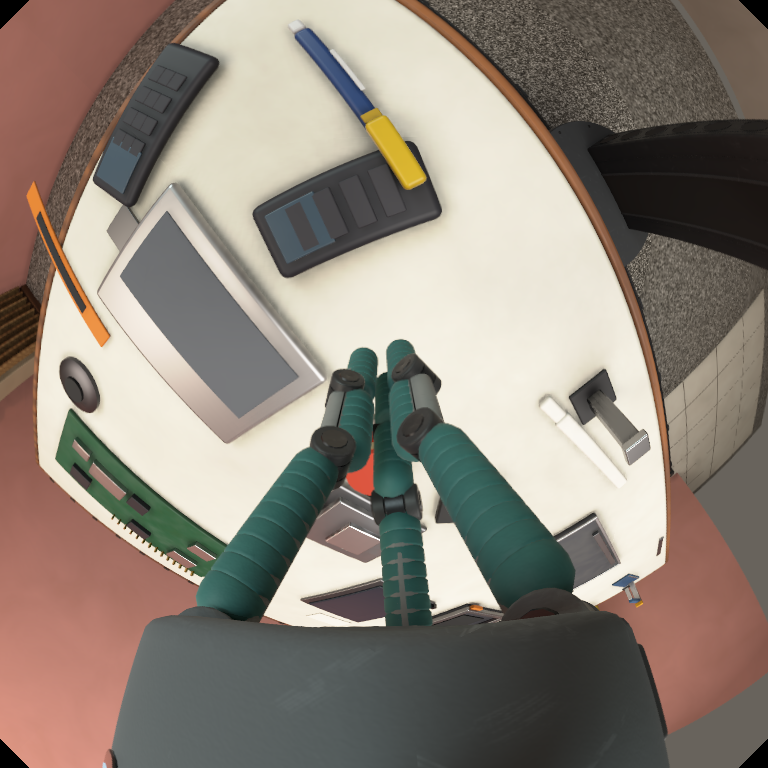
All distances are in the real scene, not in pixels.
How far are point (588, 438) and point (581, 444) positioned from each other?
0.012 meters

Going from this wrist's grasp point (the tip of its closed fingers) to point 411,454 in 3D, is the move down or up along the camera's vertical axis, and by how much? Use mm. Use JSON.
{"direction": "down", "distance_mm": 27}

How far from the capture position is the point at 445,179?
209 mm

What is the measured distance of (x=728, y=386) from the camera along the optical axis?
117.9 cm

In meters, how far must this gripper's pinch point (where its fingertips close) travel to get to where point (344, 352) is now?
0.127

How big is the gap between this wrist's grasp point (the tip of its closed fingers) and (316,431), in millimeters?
74

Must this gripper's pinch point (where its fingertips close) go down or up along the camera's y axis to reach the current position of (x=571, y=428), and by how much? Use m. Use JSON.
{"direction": "down", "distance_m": 0.058}

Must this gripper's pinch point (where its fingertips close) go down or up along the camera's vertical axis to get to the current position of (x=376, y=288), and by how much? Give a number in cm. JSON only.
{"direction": "up", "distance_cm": 7.5}

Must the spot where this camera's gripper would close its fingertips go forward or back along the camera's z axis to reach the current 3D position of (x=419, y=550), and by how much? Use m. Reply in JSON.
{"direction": "back", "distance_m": 0.068}

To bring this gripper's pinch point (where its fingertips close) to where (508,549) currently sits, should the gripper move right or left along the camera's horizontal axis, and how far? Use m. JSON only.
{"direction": "right", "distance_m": 0.022}

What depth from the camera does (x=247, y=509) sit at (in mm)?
410

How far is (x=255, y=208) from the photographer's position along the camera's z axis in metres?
0.207

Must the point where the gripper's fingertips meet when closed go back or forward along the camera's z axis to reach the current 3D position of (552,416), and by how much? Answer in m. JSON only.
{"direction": "forward", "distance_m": 0.149}

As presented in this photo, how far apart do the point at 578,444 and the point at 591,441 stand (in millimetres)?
21

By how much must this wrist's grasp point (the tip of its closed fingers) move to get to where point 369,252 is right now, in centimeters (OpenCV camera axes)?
(-1.2, -10.1, 7.4)

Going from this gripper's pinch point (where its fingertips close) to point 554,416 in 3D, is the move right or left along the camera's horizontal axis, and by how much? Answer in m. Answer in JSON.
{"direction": "right", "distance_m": 0.191}

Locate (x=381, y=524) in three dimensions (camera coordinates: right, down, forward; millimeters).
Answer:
(-1, 52, 108)

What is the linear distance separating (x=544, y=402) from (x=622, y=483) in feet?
0.883

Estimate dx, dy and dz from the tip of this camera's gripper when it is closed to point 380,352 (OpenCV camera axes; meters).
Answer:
(-0.003, -0.023, 0.119)

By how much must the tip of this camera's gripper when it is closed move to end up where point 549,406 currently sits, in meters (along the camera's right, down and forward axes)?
(0.179, 0.030, 0.142)
